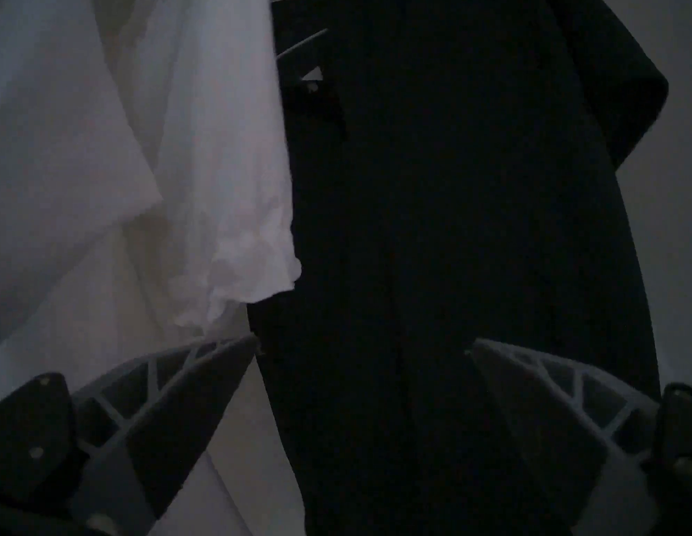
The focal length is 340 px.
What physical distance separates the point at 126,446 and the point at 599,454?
0.092 m

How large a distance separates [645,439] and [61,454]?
0.109 metres

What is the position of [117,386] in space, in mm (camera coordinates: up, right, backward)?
(-28, -53, -74)

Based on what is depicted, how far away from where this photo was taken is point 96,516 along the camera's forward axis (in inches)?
2.00

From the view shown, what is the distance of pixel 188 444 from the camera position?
0.266ft

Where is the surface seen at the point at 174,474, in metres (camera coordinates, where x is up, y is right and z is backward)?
(-0.049, -0.041, -0.075)

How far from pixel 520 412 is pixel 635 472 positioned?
0.131 feet

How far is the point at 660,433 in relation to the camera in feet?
0.160

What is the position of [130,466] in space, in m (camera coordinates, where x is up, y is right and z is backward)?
(-0.040, -0.043, -0.062)

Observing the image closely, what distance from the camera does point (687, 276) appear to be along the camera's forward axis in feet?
1.186

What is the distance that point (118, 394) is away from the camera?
74 millimetres

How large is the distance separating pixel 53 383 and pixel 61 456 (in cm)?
2.1

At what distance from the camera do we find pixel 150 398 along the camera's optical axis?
0.076 metres

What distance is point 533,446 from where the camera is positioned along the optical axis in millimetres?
80

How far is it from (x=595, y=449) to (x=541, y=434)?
2.0 centimetres

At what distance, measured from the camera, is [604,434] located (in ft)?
0.189

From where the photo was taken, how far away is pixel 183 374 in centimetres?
8.4
